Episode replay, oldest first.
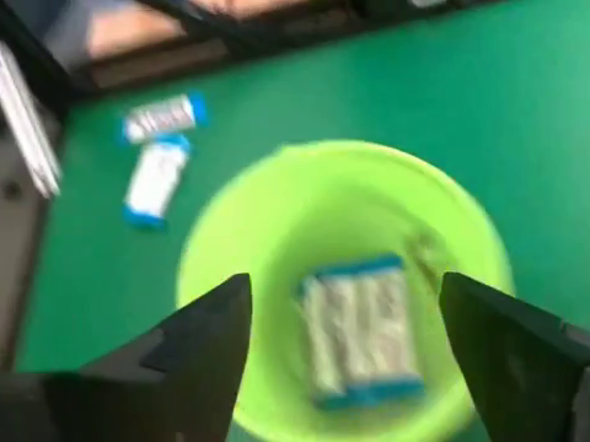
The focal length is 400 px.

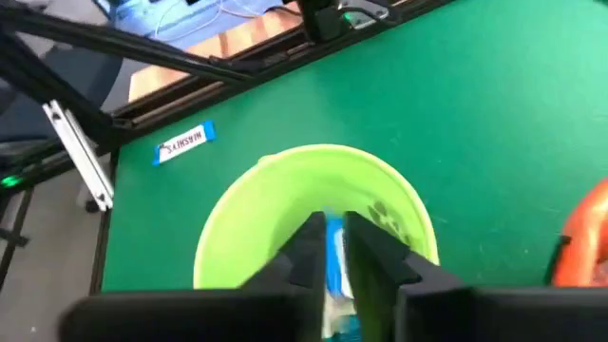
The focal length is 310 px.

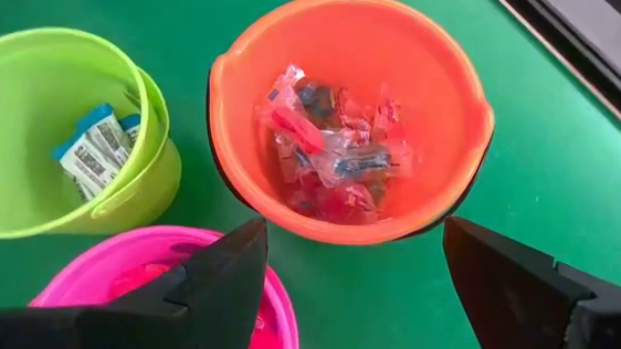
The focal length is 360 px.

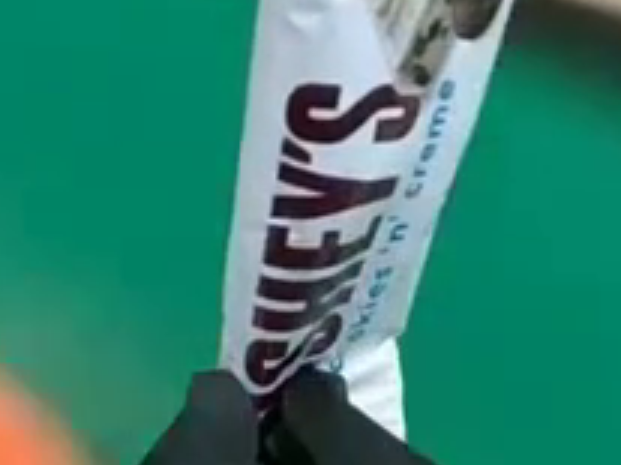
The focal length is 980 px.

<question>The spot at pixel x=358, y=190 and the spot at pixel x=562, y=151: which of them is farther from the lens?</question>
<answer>the spot at pixel x=562, y=151</answer>
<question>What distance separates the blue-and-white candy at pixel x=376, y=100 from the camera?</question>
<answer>8.5 cm</answer>
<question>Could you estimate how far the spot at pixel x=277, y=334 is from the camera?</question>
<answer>9.8 cm</answer>
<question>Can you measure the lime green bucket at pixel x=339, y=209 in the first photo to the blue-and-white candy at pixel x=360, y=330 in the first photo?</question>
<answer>8.0 cm</answer>
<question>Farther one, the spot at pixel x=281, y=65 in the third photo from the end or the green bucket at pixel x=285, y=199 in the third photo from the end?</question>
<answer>the spot at pixel x=281, y=65 in the third photo from the end</answer>
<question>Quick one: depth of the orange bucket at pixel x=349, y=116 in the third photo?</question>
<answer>29.5 cm</answer>
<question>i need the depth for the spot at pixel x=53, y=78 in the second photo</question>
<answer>38.9 cm</answer>
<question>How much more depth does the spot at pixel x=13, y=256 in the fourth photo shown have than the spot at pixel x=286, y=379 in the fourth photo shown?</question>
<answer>29.1 cm</answer>
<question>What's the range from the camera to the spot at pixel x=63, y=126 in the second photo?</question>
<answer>40.9 cm</answer>
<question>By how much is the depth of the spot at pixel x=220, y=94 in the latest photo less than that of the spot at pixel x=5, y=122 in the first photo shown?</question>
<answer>8.3 cm</answer>
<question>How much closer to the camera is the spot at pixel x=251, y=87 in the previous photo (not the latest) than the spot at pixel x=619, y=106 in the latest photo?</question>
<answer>10.1 cm</answer>
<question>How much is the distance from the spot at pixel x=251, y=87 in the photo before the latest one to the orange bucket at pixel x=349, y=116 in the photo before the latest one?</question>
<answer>8.7 cm</answer>
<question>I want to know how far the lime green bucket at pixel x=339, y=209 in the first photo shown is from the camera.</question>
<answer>25.3 cm</answer>
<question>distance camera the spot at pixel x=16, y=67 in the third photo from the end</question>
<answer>35.8 cm</answer>
